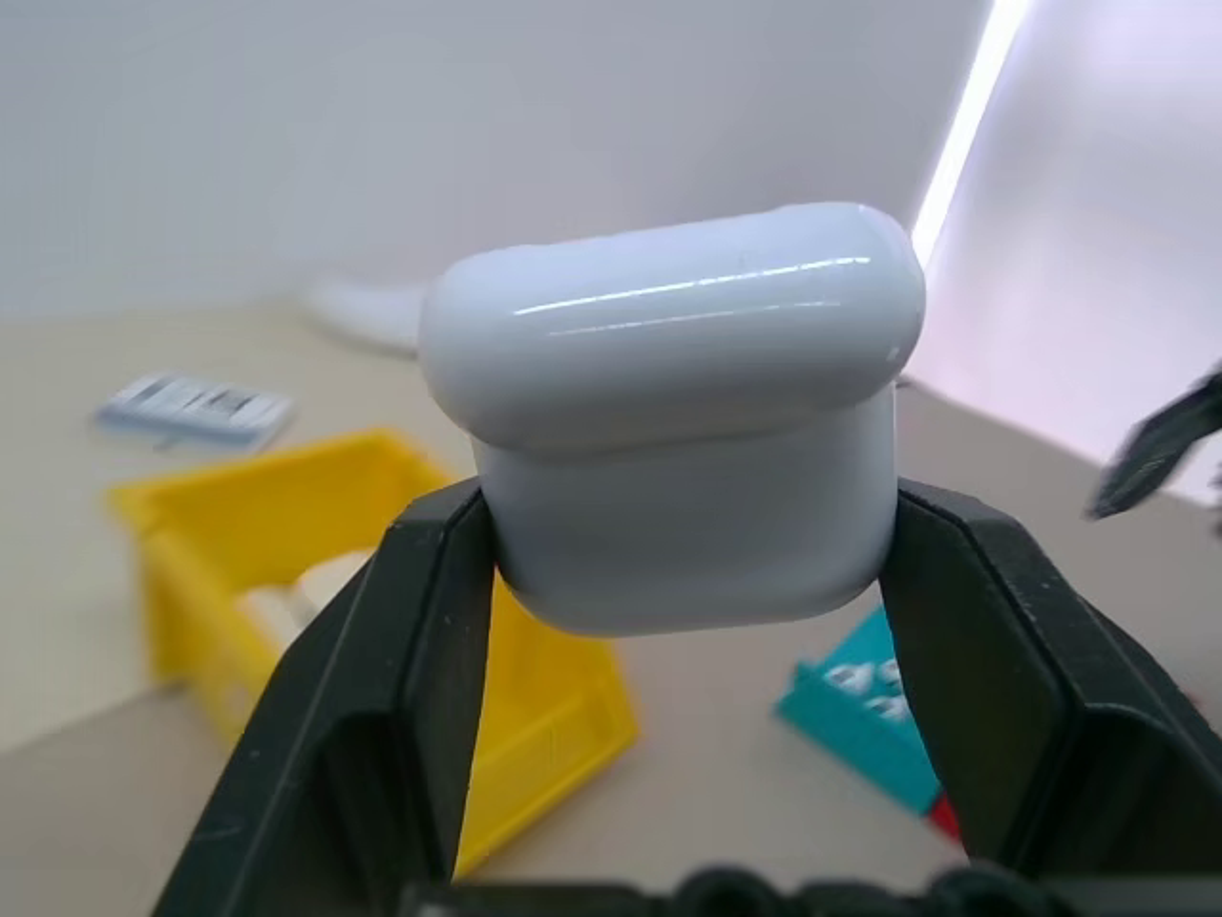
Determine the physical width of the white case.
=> About 4.8 cm.
